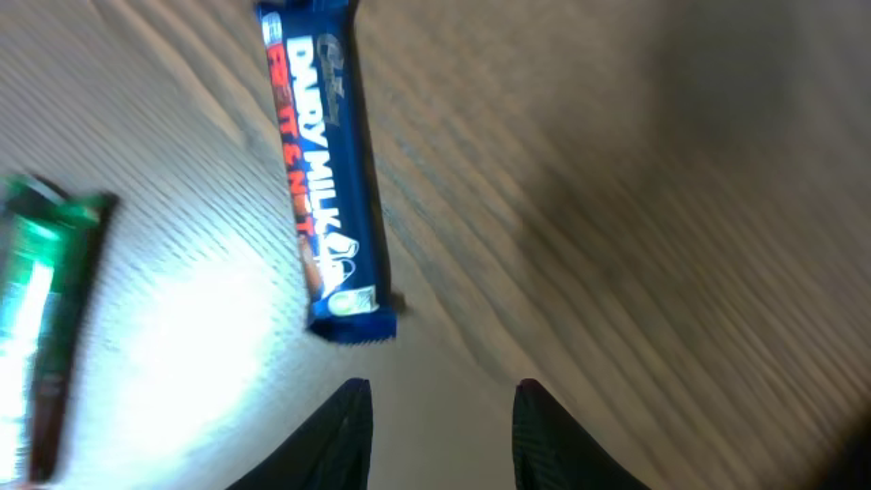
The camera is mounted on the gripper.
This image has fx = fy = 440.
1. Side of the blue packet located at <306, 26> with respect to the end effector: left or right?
left
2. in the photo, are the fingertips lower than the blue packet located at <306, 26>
yes
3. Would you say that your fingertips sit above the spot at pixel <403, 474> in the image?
yes
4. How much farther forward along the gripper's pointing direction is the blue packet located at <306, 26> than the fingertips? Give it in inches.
5 in
